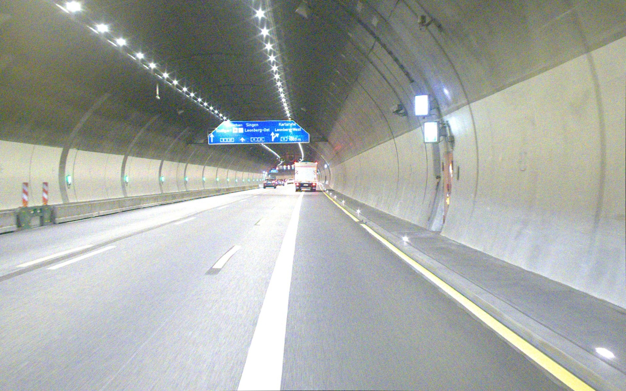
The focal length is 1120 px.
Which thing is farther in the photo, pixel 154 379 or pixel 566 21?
pixel 566 21

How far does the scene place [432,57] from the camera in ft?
87.0

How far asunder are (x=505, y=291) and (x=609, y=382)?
6341 millimetres

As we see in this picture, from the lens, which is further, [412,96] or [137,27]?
[137,27]

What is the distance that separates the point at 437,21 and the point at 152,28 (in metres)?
27.0

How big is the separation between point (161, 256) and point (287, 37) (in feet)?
88.9

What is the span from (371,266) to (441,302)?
18.9ft

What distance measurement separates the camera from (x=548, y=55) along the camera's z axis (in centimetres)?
1641

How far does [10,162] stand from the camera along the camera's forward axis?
159 feet

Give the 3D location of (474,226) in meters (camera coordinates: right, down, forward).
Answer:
(3.54, 0.76, 24.24)

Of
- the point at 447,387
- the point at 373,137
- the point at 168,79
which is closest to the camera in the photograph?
the point at 447,387

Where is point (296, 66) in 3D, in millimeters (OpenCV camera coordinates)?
(-780, -6668, 59785)

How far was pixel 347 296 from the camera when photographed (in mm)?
14455

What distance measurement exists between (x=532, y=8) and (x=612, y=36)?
117 inches

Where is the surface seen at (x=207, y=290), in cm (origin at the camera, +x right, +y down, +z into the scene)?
(-140, 132, 1505)

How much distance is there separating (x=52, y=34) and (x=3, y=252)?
21219mm

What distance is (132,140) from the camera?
76794mm

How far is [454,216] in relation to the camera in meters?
29.6

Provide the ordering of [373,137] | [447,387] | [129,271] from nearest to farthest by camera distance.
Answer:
[447,387] < [129,271] < [373,137]

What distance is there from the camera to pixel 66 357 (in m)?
9.40

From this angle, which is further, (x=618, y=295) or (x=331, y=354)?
(x=618, y=295)

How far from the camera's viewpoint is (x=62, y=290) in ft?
48.7

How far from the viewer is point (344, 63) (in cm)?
4463
